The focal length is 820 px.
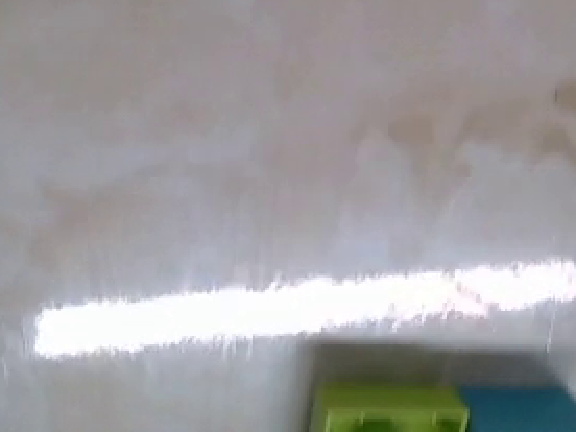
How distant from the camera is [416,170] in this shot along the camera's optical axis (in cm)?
17.2

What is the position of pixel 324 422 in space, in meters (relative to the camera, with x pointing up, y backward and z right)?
(-0.043, -0.180, 0.008)

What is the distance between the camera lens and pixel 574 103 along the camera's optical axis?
0.173 metres

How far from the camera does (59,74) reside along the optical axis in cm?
15.0

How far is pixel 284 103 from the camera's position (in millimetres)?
161

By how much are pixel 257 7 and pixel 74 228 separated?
0.185 feet

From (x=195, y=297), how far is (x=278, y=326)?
0.064 feet

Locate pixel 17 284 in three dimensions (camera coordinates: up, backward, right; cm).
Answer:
(-1.3, -16.5, -5.4)

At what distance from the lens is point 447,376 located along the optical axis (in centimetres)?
19.4

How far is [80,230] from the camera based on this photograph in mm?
163

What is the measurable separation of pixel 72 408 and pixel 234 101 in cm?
7.4

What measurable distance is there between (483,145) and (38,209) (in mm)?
91

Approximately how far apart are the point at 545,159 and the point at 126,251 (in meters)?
0.091

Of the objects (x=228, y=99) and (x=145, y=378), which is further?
(x=145, y=378)

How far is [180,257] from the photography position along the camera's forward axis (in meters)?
0.170

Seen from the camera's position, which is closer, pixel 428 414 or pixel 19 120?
pixel 19 120

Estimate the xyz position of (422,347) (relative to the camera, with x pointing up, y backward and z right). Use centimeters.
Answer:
(-2.9, -18.9, 3.0)

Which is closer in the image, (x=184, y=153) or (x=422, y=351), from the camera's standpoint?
(x=184, y=153)

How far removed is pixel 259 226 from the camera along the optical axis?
0.559 ft

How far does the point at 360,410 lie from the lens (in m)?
0.179

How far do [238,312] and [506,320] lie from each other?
2.42 inches
